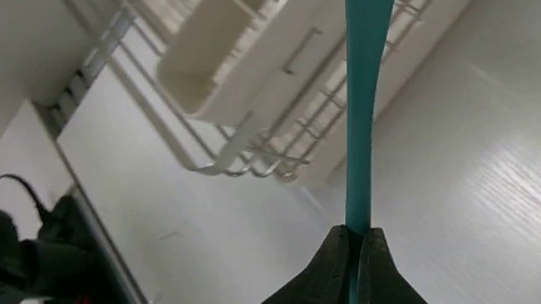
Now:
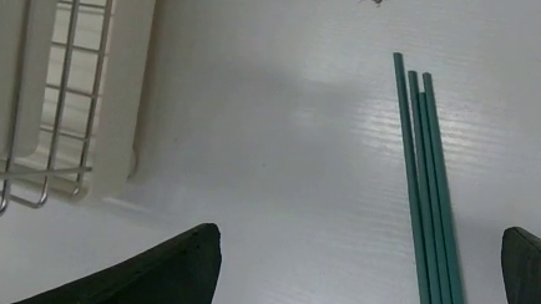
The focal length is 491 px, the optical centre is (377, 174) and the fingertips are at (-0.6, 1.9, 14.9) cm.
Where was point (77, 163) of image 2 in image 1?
[301, 155]
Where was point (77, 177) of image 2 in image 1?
[294, 165]
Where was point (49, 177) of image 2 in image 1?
[279, 160]
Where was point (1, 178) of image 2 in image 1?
[253, 152]
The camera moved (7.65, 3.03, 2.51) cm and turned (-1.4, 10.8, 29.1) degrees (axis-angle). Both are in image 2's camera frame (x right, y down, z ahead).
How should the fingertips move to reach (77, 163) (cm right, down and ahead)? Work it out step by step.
Match in image 1: (301, 155)
Lens distortion: small
Corrected for the turn = (301, 155) rotated by (1.4, -10.8, -29.1) degrees = (204, 207)
Shift in x = 204 - 77 = 127 px
Pixels from centre = 204 - 377 = -173 px
Depth = (focal length × move right - pixels from centre × move ahead) / shift = (491 × 7.65 - (-173) × 2.51) / 127 = (3756.15 - (-434.23)) / 127 = 4190.38 / 127 = 33.0 cm
Right of the camera ≈ -20.4 cm
Down from the camera ≈ -0.7 cm
From the fingertips = (right, down, depth) - fingertips = (-20.4, -0.7, 33.0) - (-0.6, 1.9, 14.9) = (-19.8, -2.6, 18.1) cm
Between the fingers? no
